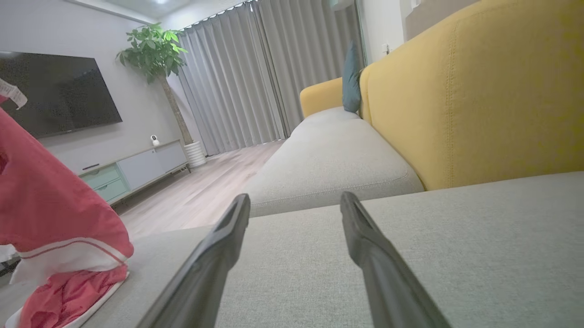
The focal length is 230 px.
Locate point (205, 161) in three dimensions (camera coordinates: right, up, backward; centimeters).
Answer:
(-136.6, 31.9, -355.8)

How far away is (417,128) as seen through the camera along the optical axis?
0.580 m

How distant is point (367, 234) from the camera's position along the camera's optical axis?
8.1 centimetres

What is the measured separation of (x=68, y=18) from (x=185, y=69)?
1.645 m

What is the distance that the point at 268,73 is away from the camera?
352.4 cm

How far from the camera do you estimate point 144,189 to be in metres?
2.898

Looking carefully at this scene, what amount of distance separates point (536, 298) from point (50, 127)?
2931 mm

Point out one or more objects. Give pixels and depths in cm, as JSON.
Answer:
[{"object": "garment", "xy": [50, 219], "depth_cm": 30.1}, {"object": "yellow backrest", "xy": [478, 91], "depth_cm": 40.9}]

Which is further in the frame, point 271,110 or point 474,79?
point 271,110

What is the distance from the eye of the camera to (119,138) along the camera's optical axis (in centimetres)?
258.6

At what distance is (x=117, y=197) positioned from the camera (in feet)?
6.919

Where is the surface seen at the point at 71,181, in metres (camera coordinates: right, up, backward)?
(-0.336, 0.000, -0.330)

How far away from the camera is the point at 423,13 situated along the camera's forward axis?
1154 mm

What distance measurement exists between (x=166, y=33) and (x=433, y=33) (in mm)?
3558

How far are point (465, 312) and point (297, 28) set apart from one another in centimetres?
386.6

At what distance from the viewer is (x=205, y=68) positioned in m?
3.661

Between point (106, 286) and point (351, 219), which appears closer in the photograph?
point (351, 219)

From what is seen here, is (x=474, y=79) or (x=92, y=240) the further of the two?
(x=474, y=79)
